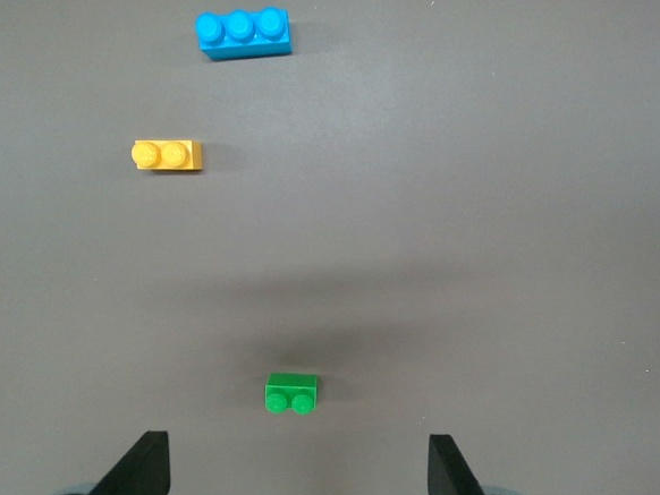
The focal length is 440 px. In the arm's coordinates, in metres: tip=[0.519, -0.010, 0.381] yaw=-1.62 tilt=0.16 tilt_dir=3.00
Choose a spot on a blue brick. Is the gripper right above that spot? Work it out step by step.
Blue brick: at (240, 34)
Going straight down, the gripper lands at: (325, 250)
Error right in the picture ≈ -0.079 m
Error up in the picture ≈ 0.230 m
Picture right, in the arm's axes = (cos(yaw), sin(yaw)) = (cos(-1.62), sin(-1.62)) = (-0.049, -0.999)
Picture up, in the arm's axes = (-sin(yaw), cos(yaw)) = (0.999, -0.049)
Move = error right × picture right + error up × picture up = -0.079 × (-0.049, -0.999) + 0.230 × (0.999, -0.049) = (0.234, 0.068) m
New position = tip + move = (0.519, -0.010) + (0.234, 0.068) = (0.753, 0.058) m
Length of the move = √(0.234² + 0.068²) = 0.244 m
Lined up (within 0.02 m)? 0.244 ≥ 0.02, so no
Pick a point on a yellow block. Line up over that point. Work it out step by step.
Yellow block: at (150, 153)
Going straight down, the gripper lands at: (325, 250)
Error right in the picture ≈ -0.184 m
Error up in the picture ≈ 0.117 m
Picture right, in the arm's axes = (cos(yaw), sin(yaw)) = (cos(-1.62), sin(-1.62)) = (-0.049, -0.999)
Picture up, in the arm's axes = (-sin(yaw), cos(yaw)) = (0.999, -0.049)
Move = error right × picture right + error up × picture up = -0.184 × (-0.049, -0.999) + 0.117 × (0.999, -0.049) = (0.126, 0.178) m
New position = tip + move = (0.519, -0.010) + (0.126, 0.178) = (0.645, 0.168) m
Length of the move = √(0.126² + 0.178²) = 0.218 m
Already lined up (within 0.02 m)? 0.218 ≥ 0.02, so no
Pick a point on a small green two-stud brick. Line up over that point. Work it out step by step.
Small green two-stud brick: at (294, 391)
Going straight down, the gripper lands at: (325, 250)
Error right in the picture ≈ -0.040 m
Error up in the picture ≈ -0.166 m
Picture right, in the arm's axes = (cos(yaw), sin(yaw)) = (cos(-1.62), sin(-1.62)) = (-0.049, -0.999)
Picture up, in the arm's axes = (-sin(yaw), cos(yaw)) = (0.999, -0.049)
Move = error right × picture right + error up × picture up = -0.040 × (-0.049, -0.999) + (-0.166) × (0.999, -0.049) = (-0.164, 0.048) m
New position = tip + move = (0.519, -0.010) + (-0.164, 0.048) = (0.355, 0.038) m
Length of the move = √((-0.164)² + 0.048²) = 0.171 m
Already lined up (within 0.02 m)? 0.171 ≥ 0.02, so no
